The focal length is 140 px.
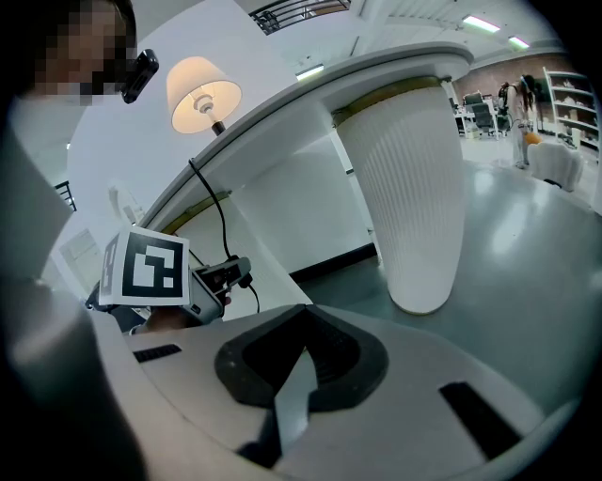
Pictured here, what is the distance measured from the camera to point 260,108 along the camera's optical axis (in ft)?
0.435

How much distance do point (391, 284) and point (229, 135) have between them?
0.630m

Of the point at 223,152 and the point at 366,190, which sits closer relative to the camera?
the point at 223,152

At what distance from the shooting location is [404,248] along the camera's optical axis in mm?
324

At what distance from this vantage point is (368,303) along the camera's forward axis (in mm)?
620

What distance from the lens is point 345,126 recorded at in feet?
0.802

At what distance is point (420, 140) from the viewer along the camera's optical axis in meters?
0.174

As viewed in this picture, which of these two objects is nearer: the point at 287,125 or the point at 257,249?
the point at 287,125

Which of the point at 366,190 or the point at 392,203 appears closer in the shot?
the point at 392,203

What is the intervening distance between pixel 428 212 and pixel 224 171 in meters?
0.417

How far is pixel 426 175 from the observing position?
205 mm

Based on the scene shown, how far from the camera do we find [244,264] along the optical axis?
20.5cm

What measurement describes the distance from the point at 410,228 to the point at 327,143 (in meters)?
0.525

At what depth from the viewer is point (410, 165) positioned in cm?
20.8

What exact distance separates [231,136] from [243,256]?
1.130 feet

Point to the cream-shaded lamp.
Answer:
(204, 92)

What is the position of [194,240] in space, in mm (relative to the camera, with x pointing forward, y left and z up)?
(314, 285, -9)

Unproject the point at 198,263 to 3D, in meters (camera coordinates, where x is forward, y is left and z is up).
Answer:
(0.321, 0.278, -0.068)
